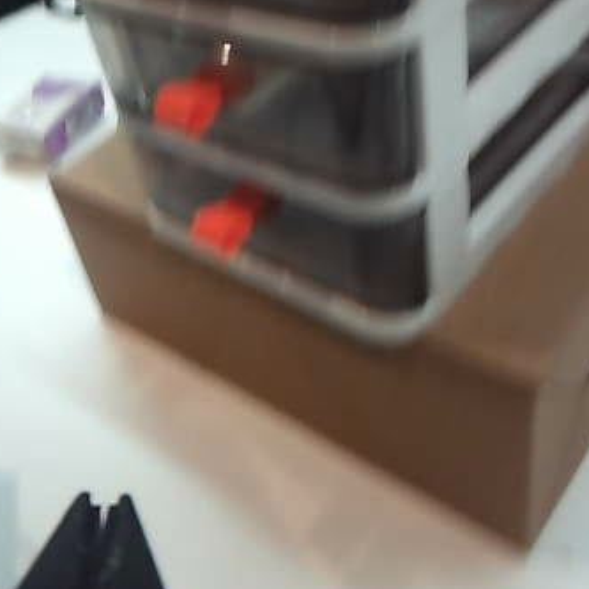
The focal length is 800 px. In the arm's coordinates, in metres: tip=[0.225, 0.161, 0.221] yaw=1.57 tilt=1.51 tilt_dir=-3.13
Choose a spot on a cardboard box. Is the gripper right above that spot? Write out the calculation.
Cardboard box: at (483, 413)
Going straight down, the gripper lands: below the picture
Gap right in the picture ≈ 0.080 m
Gap up in the picture ≈ 0.126 m
Picture right, in the arm's axes = (cos(yaw), sin(yaw)) = (cos(1.57), sin(1.57)) = (0.001, 1.000)
Picture up, in the arm's axes = (-sin(yaw), cos(yaw)) = (-1.000, 0.001)
Move = gap right × picture right + gap up × picture up = 0.080 × (0.001, 1.000) + 0.126 × (-1.000, 0.001) = (-0.126, 0.080) m
Goal = tip + move = (0.225, 0.161) + (-0.126, 0.080) = (0.099, 0.241) m
Length of the move = √((-0.126)² + 0.080²) = 0.149 m
Lined up (within 0.02 m)? 0.149 ≥ 0.02, so no
